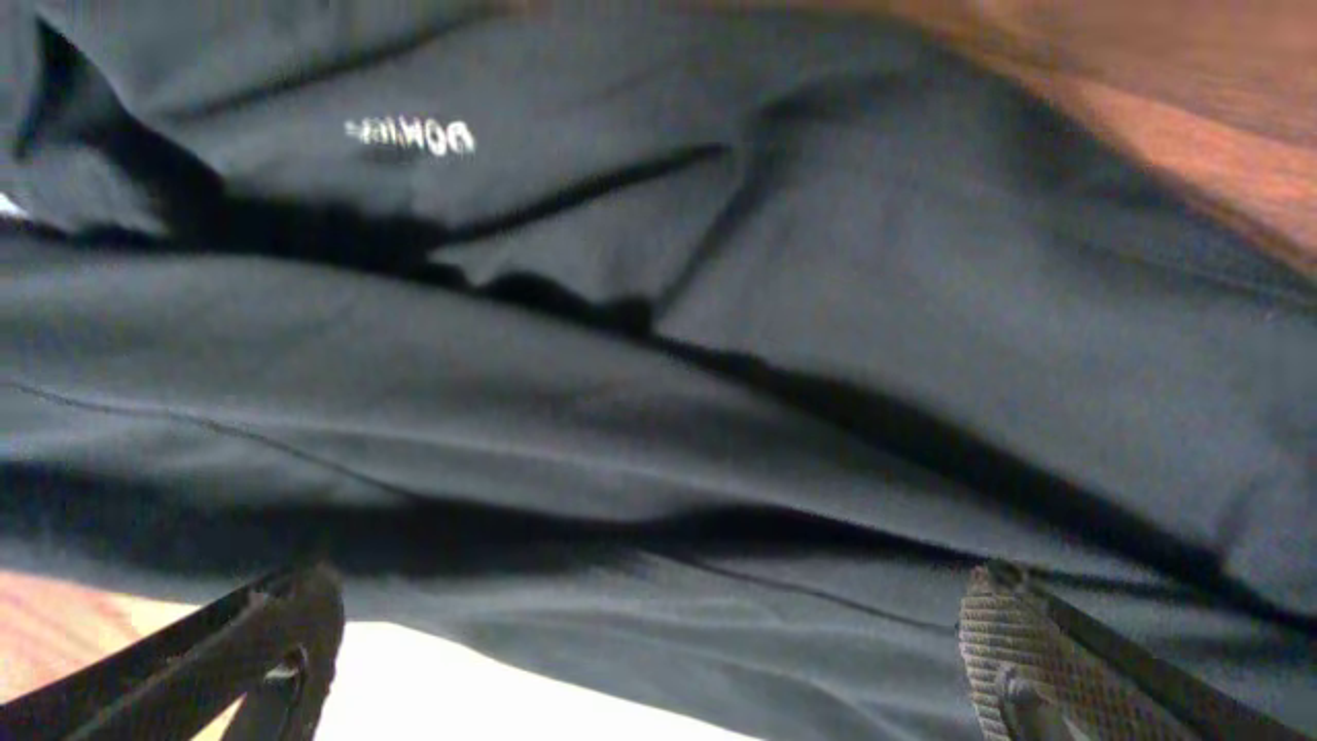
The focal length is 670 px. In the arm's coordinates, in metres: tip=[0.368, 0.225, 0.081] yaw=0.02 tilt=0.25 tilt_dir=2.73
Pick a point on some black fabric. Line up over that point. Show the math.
Black fabric: at (778, 340)
Where the gripper would land: (731, 393)
Error right in the image: about 0.011 m
Error up in the image: about 0.014 m
Image right, in the arm's axes = (cos(yaw), sin(yaw)) = (cos(0.02), sin(0.02)) = (1.000, 0.020)
Image up, in the arm's axes = (-sin(yaw), cos(yaw)) = (-0.020, 1.000)
Move = error right * image right + error up * image up = 0.011 * (1.000, 0.020) + 0.014 * (-0.020, 1.000) = (0.011, 0.014) m
Target = tip + move = (0.368, 0.225) + (0.011, 0.014) = (0.379, 0.239) m
Length of the move = sqrt(0.011^2 + 0.014^2) = 0.018 m
Already lined up (within 0.02 m)? 0.018 < 0.02, so yes
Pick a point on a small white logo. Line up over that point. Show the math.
Small white logo: at (404, 132)
Where the gripper would land: (731, 393)
Error right in the image: about -0.095 m
Error up in the image: about 0.066 m
Image right, in the arm's axes = (cos(yaw), sin(yaw)) = (cos(0.02), sin(0.02)) = (1.000, 0.020)
Image up, in the arm's axes = (-sin(yaw), cos(yaw)) = (-0.020, 1.000)
Move = error right * image right + error up * image up = -0.095 * (1.000, 0.020) + 0.066 * (-0.020, 1.000) = (-0.096, 0.064) m
Target = tip + move = (0.368, 0.225) + (-0.096, 0.064) = (0.272, 0.289) m
Length of the move = sqrt((-0.096)^2 + 0.064^2) = 0.115 m
Already lined up (within 0.02 m)? 0.115 >= 0.02, so no
